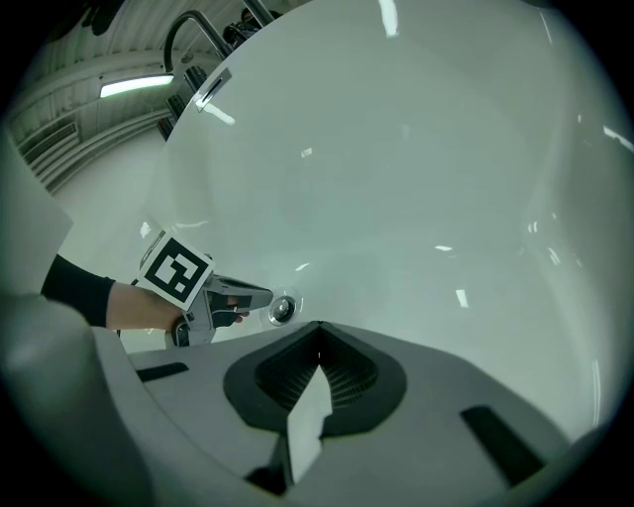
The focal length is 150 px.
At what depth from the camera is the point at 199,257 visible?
145mm

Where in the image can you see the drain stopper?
(281, 309)

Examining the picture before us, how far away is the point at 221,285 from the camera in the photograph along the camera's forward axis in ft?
0.608

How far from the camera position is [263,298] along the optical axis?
23.0 cm
